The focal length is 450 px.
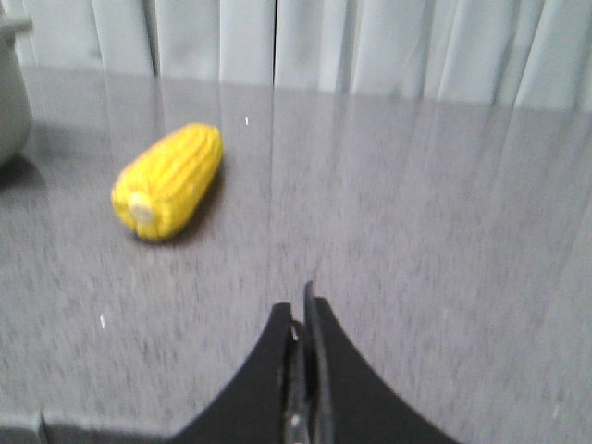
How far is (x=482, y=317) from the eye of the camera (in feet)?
0.857

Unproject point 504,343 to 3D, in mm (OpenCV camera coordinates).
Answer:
(112, 70, 243)

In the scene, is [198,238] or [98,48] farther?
[98,48]

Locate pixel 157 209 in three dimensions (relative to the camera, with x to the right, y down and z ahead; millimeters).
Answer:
(-87, -1, 292)

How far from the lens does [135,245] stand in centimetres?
30.7

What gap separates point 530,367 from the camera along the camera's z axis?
0.229 m

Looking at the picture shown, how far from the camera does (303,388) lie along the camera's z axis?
102 mm

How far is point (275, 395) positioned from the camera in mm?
73

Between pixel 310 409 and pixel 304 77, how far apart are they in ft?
2.294

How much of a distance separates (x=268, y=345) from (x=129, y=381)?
14.5 centimetres

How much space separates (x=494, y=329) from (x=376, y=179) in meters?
0.205

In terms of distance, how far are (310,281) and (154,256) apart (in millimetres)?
104

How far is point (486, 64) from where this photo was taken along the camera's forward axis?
0.704m

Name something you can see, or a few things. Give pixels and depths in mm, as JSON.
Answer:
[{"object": "corn", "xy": [172, 181], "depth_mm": 302}]

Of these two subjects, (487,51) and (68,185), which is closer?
(68,185)

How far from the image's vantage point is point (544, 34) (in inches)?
26.66

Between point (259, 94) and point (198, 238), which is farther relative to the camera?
point (259, 94)

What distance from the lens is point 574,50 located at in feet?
2.244
